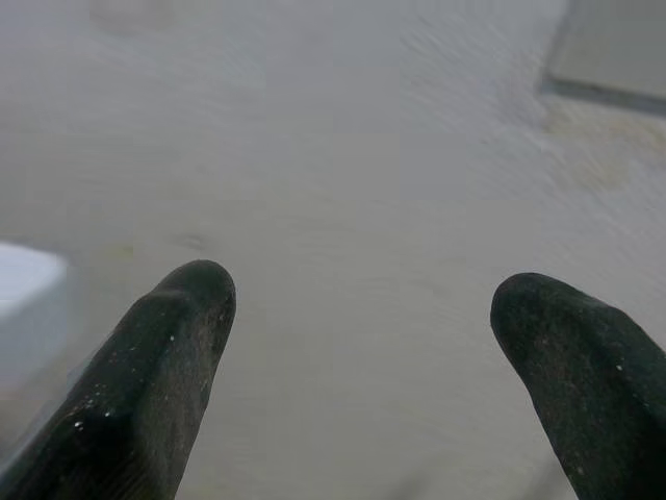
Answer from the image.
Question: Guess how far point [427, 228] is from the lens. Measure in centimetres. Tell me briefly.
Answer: Looking through the camera, point [427, 228] is about 26.1 centimetres away.

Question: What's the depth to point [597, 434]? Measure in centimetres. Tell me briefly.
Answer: In this image, the depth of point [597, 434] is roughly 6.7 centimetres.

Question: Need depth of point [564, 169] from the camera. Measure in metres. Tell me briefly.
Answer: Along the camera's viewing axis, point [564, 169] is 0.228 metres out.

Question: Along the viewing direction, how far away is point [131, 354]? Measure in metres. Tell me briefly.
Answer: Point [131, 354] appears at a camera distance of 0.063 metres.

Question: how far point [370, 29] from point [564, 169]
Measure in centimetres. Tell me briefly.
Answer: Taking depth into account, point [370, 29] and point [564, 169] are 12.7 centimetres apart.

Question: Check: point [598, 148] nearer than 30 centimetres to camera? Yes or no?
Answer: yes

